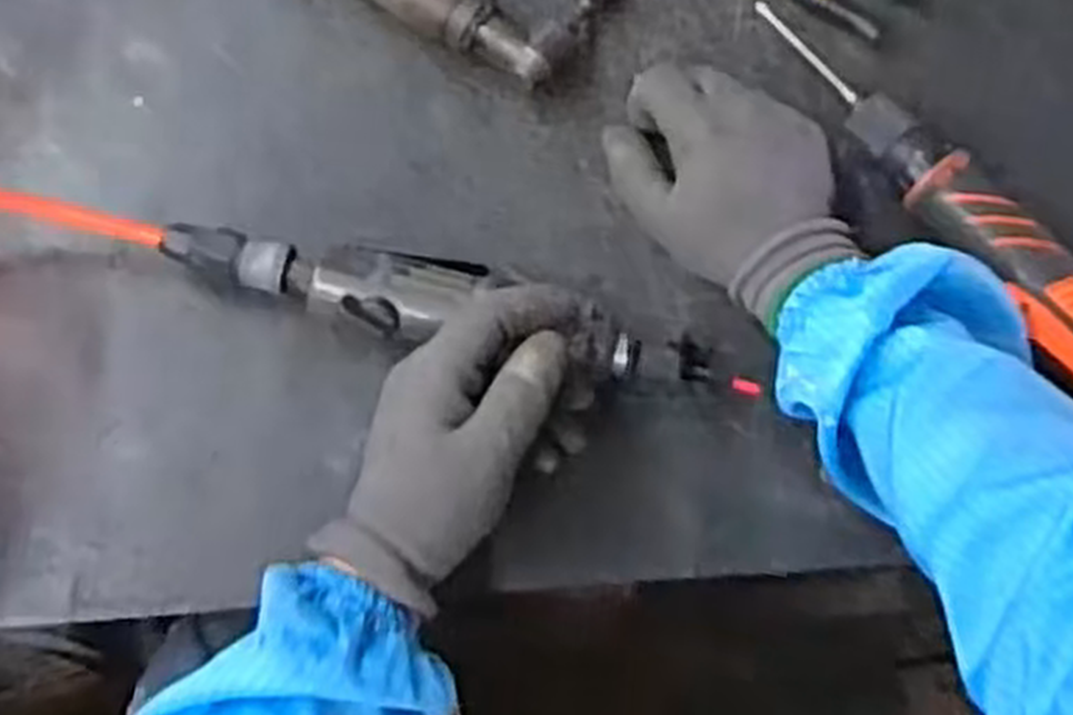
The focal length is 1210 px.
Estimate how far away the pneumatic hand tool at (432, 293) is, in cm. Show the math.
Opposite edges: (164, 255), (715, 357)
Real span across the view: about 27.1 cm
Span in the image = sqrt((715 - 164)^2 + (357 - 255)^2) = 560 px
Depth = focal length * real span / span in the image = 1210 * 27.1 / 560 = 58.6 cm
